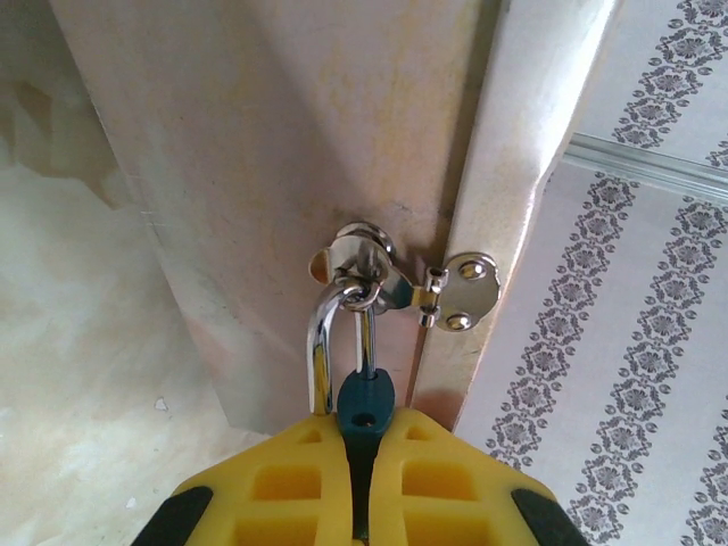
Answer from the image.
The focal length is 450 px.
**Locate the hasp and estimate the distance from the camera (cm). Don't guess: give 'N/A' if it isn't shown.**
(466,290), 8.6 centimeters

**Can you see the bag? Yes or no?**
No

